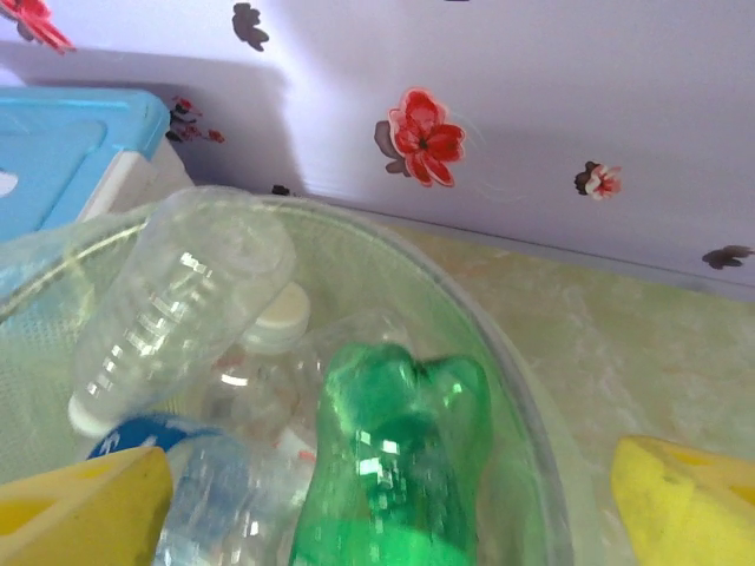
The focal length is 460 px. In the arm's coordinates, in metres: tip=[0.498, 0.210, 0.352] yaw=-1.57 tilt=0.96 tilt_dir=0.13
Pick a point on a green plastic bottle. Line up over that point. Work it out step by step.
Green plastic bottle: at (405, 430)
Going straight down, the gripper lands at: (419, 488)
Error right in the picture: about -0.003 m
Error up in the picture: about 0.017 m
Picture right, in the arm's axes = (cos(yaw), sin(yaw)) = (cos(-1.57), sin(-1.57)) = (0.001, -1.000)
Picture up, in the arm's axes = (-sin(yaw), cos(yaw)) = (1.000, 0.001)
Move = error right * picture right + error up * picture up = -0.003 * (0.001, -1.000) + 0.017 * (1.000, 0.001) = (0.017, 0.003) m
Goal = tip + move = (0.498, 0.210) + (0.017, 0.003) = (0.515, 0.213) m
Distance to move = sqrt(0.017^2 + 0.003^2) = 0.017 m
Lined up to begin with (within 0.02 m)? 0.017 < 0.02, so yes
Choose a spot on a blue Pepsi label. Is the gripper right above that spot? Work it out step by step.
Blue Pepsi label: at (156, 429)
Going straight down, the gripper lands at: (419, 488)
Error right in the picture: about -0.124 m
Error up in the picture: about 0.033 m
Picture right, in the arm's axes = (cos(yaw), sin(yaw)) = (cos(-1.57), sin(-1.57)) = (0.001, -1.000)
Picture up, in the arm's axes = (-sin(yaw), cos(yaw)) = (1.000, 0.001)
Move = error right * picture right + error up * picture up = -0.124 * (0.001, -1.000) + 0.033 * (1.000, 0.001) = (0.033, 0.124) m
Goal = tip + move = (0.498, 0.210) + (0.033, 0.124) = (0.531, 0.334) m
Distance to move = sqrt(0.033^2 + 0.124^2) = 0.128 m
Lined up (within 0.02 m)? 0.128 >= 0.02, so no
